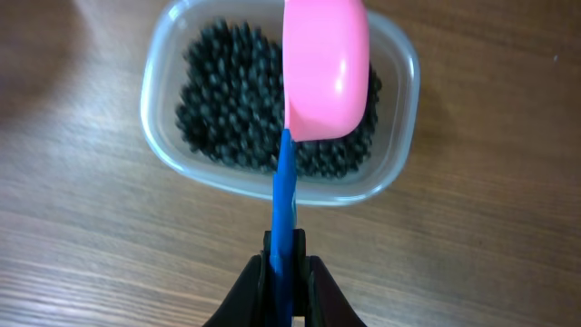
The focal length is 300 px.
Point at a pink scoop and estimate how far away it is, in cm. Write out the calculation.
Pixel: (325, 27)
Edges: (283, 70), (368, 70)
Size in pixels = 368 - 283 = 85 px
True size ≈ 3.5 cm
Distance from the camera = focal length * true size / size in pixels = 300 * 3.5 / 85 = 12.4 cm
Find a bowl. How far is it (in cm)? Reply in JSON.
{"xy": [188, 14], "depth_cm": 17.4}
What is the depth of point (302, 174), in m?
0.209
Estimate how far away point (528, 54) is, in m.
0.252
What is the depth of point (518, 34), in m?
0.252
